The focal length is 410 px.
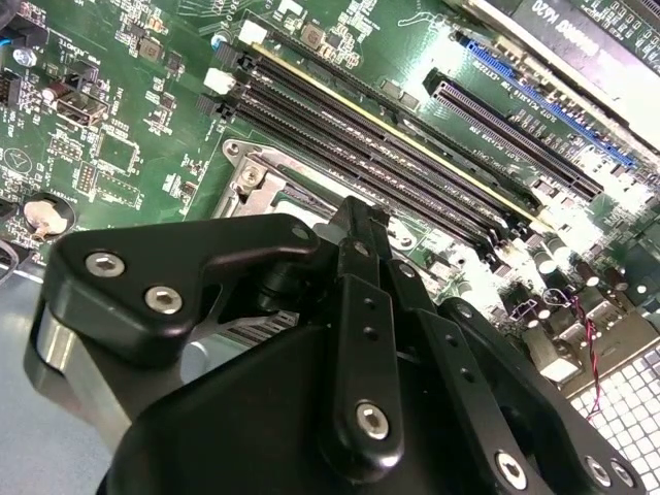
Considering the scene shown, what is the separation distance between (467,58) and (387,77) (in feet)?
0.103

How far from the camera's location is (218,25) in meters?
0.153

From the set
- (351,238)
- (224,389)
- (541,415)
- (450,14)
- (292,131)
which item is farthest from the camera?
(292,131)

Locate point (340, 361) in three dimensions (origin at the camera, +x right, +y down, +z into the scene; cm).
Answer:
(0.2, 2.1, 7.3)

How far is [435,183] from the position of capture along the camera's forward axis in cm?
18.7

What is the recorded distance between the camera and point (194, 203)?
0.197 metres

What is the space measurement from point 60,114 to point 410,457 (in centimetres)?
18.2

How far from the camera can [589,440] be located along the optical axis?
0.276 ft

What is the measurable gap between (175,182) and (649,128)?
0.580ft

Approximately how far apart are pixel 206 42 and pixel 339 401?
14.7 cm

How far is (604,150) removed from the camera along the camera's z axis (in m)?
0.175

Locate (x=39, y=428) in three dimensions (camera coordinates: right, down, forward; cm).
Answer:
(-20.8, 13.2, 29.0)

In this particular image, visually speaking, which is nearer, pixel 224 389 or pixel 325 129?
pixel 224 389

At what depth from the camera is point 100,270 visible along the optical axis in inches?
2.78

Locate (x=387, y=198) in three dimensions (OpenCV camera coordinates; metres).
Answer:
(0.027, -0.022, 0.189)

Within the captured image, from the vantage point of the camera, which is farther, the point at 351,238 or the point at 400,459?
the point at 351,238

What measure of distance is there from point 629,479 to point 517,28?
96mm

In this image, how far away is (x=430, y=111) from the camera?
0.169m

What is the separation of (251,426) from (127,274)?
0.035 metres

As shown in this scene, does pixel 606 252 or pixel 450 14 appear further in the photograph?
pixel 606 252

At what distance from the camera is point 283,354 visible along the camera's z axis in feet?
0.256

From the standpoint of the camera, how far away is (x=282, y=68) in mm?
157

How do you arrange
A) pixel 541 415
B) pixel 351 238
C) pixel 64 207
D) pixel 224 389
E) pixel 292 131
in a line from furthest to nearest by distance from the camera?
pixel 64 207
pixel 292 131
pixel 351 238
pixel 541 415
pixel 224 389
